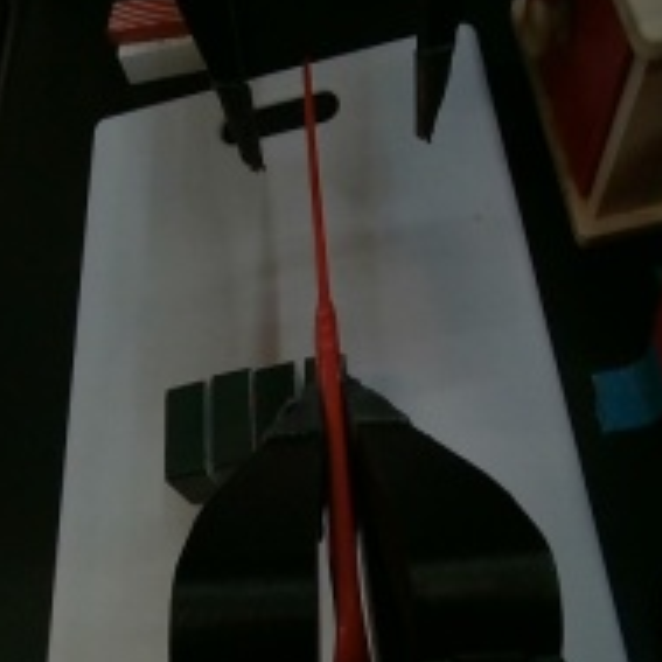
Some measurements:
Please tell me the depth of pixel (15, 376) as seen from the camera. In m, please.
0.337 m
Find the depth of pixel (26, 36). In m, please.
0.472 m
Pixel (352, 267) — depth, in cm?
33.2 cm
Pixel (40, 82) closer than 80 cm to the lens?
Yes
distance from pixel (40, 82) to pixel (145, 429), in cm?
27.4 cm
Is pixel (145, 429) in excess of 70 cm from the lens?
No
